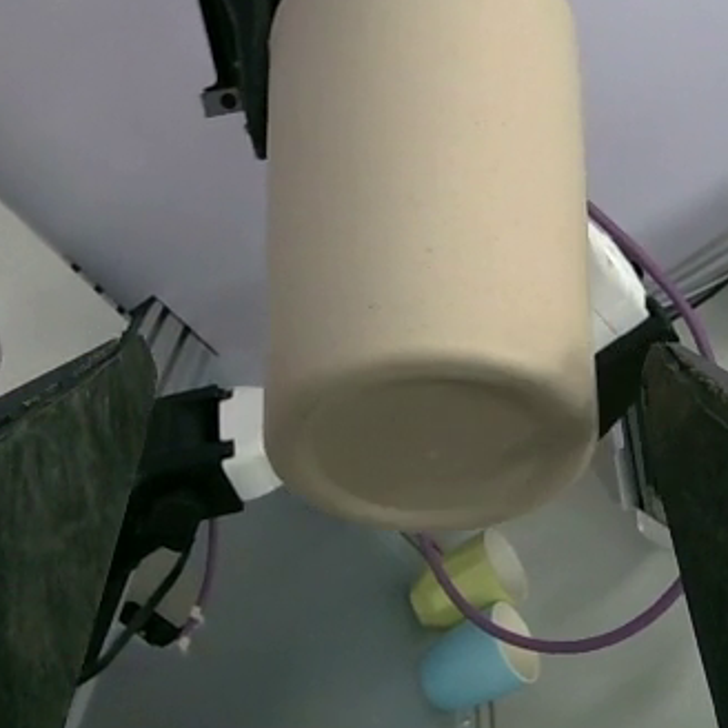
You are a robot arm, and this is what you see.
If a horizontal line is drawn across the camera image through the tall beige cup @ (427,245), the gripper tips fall below it.
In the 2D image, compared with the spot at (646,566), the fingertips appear higher.
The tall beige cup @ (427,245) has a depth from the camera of 151 mm.
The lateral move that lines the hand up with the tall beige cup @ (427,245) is 6 mm to the right.
